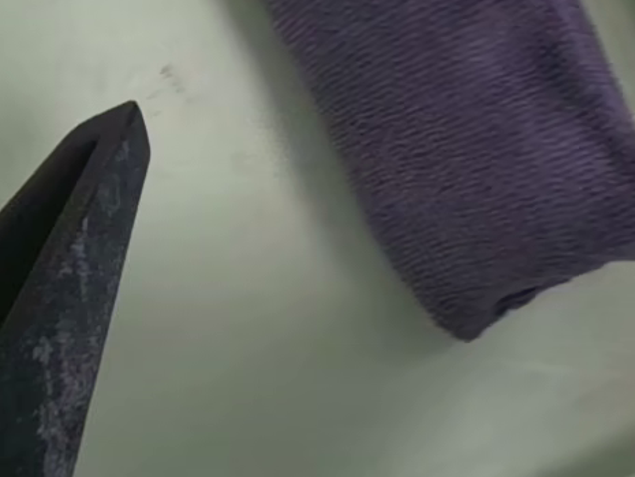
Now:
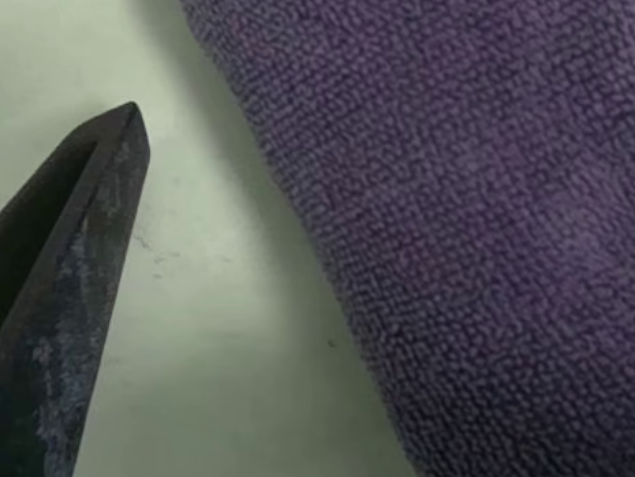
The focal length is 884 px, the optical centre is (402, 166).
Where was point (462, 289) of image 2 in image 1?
[405, 92]
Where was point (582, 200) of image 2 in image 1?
[485, 31]
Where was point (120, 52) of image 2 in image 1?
out of view
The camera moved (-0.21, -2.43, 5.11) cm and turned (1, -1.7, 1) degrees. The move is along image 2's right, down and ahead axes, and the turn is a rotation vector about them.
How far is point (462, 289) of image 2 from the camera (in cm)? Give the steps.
Match in image 1: (405, 92)
Lens distortion: small
Corrected for the turn = (405, 92) rotated by (-1, 1.7, -1) degrees = (430, 107)
Shift in y = 107 − 289 = -182 px
Pixels from centre = 107 − 166 = -59 px
Depth = (focal length × move down − pixels from centre × move ahead) / shift = (884 × (-2.43) − (-59) × 5.11) / (-182) = (-2148.12 − (-301.49)) / (-182) = -1846.63 / (-182) = 10.1 cm
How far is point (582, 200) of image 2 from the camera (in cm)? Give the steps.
Match in image 1: (485, 31)
Lens distortion: small
Corrected for the turn = (485, 31) rotated by (-1, 1.7, -1) degrees = (509, 45)
Shift in y = 45 − 200 = -155 px
Pixels from centre = 45 − 166 = -121 px
Depth = (focal length × move down − pixels from centre × move ahead) / shift = (884 × (-2.43) − (-121) × 5.11) / (-155) = (-2148.12 − (-618.31)) / (-155) = -1529.81 / (-155) = 9.9 cm
